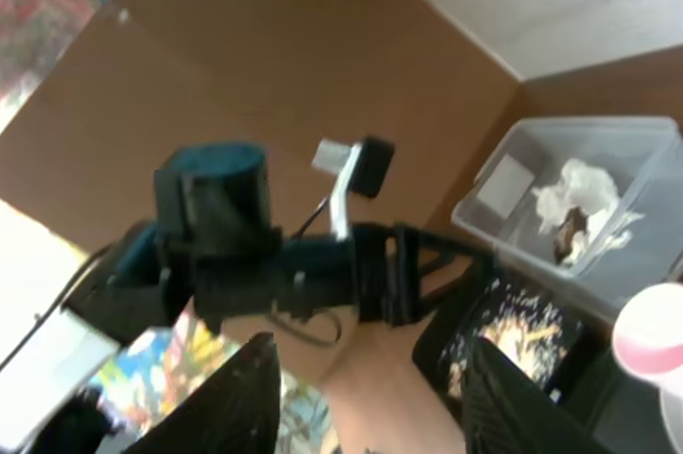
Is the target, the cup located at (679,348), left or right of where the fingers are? right
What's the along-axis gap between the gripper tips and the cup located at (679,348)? 209 millimetres
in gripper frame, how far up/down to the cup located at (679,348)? 196 millimetres down
